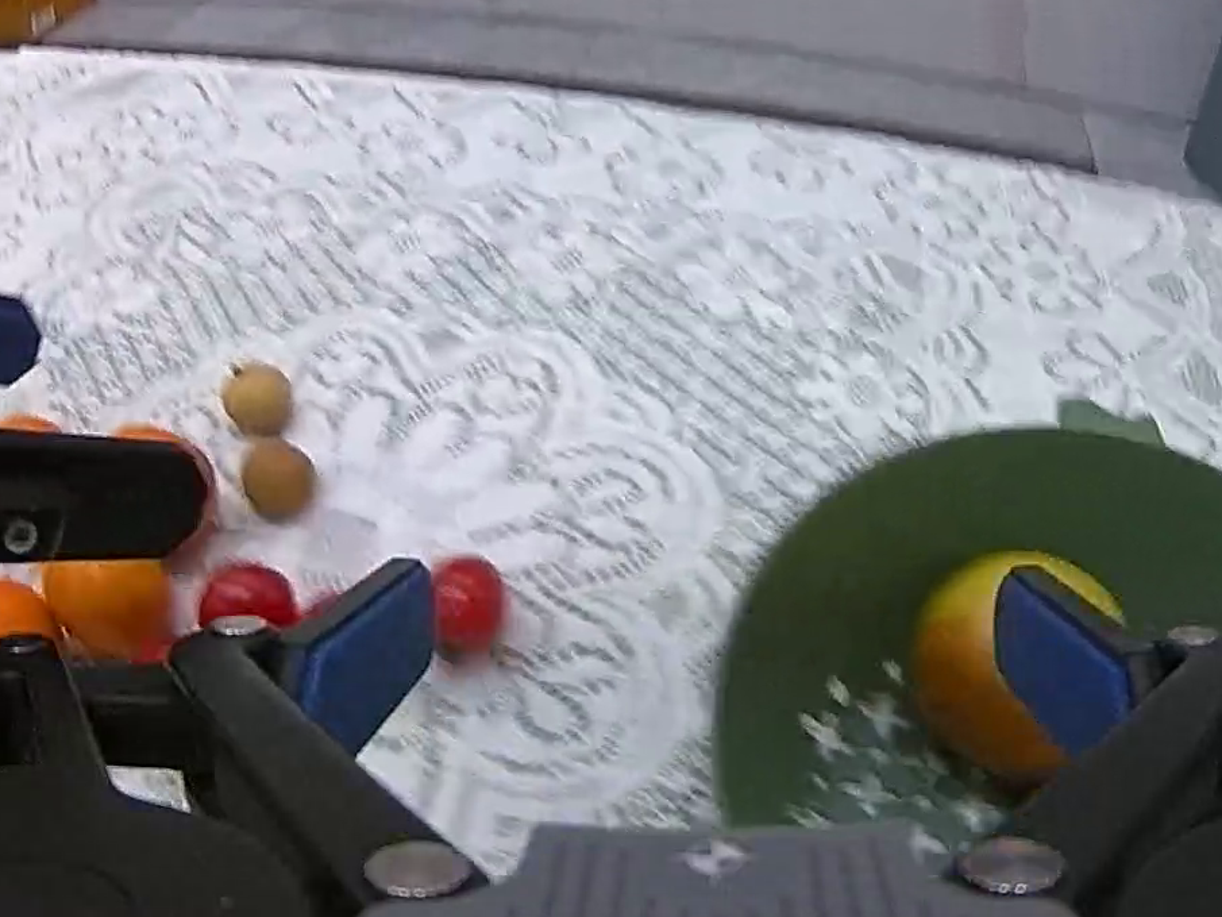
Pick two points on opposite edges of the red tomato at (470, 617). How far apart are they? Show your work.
Real size ≈ 2.9 cm
Edge pixels: (466, 556), (473, 652)
Size in pixels = √((473 − 466)² + (652 − 556)²) = 96 px
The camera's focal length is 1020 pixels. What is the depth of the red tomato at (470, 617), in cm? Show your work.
Depth = focal length × real size ÷ size in pixels = 1020 × 2.9 ÷ 96 = 30.8 cm
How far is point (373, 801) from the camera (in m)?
0.063
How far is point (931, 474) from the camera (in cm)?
27.1
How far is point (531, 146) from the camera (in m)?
0.528
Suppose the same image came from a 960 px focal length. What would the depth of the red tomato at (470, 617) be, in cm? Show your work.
Depth = focal length × real size ÷ size in pixels = 960 × 2.9 ÷ 96 = 29.0 cm
